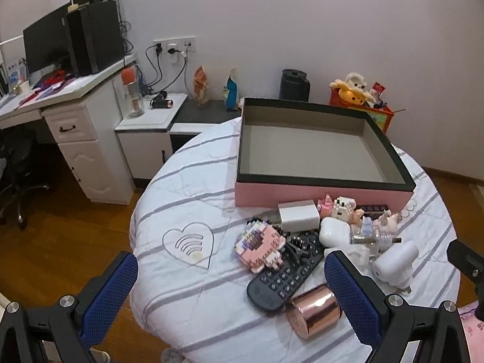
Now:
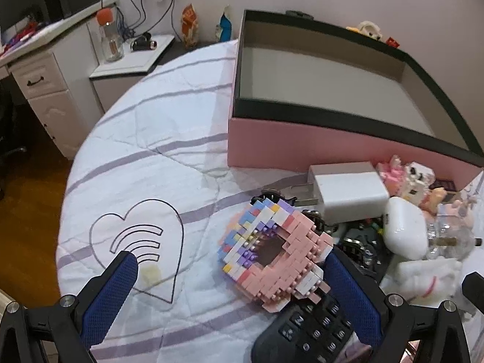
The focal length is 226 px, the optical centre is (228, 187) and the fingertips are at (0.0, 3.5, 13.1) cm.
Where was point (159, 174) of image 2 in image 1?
[199, 210]
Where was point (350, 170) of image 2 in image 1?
[299, 205]
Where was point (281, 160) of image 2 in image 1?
[263, 202]
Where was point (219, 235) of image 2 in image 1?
[231, 238]
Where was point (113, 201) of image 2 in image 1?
[174, 223]
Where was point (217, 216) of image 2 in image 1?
[230, 230]
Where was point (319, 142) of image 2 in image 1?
[284, 191]
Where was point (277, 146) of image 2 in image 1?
[260, 195]
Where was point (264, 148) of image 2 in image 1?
[253, 196]
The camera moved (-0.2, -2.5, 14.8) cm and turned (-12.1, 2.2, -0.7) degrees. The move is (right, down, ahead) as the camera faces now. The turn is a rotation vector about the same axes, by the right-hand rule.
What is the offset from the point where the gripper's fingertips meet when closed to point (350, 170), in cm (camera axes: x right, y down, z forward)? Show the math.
In image 1: (299, 205)
Lens distortion: too large to triangulate
Estimated depth ≈ 13.9 cm
Right of the camera ≈ 8.3 cm
Down from the camera ≈ -1.2 cm
From the fingertips = (right, down, depth) - fingertips = (8.3, -1.2, 13.9) - (0.0, 3.5, 13.1) = (8.3, -4.7, 0.8) cm
Would the fingertips close on that exact spot? no
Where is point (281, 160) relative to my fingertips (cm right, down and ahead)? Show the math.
In image 1: (263, 202)
Lens distortion: small
Corrected for the turn = (263, 202) rotated by (12.1, -2.2, 0.7) degrees = (254, 154)
Disparity in x = 254 - 281 = -27 px
Pixels from centre = 254 - 228 = 26 px
Depth = (focal length * move right - pixels from centre * move ahead) / disparity = (226 * (-0.2) - 26 * 14.8) / (-27) = (-45.2 - 384.8) / (-27) = -430 / (-27) = 15.9 cm
Right of the camera = (x - centre x) * depth / focal length = (281 - 228) * 15.9 / 226 = 3.7 cm
Down from the camera = (y - centre y) * depth / focal length = (160 - 187) * 15.9 / 226 = -1.9 cm
From the fingertips = (right, down, depth) - fingertips = (3.7, -1.9, 15.9) - (0.0, 3.5, 13.1) = (3.7, -5.4, 2.8) cm
Would the fingertips close on that exact spot? no
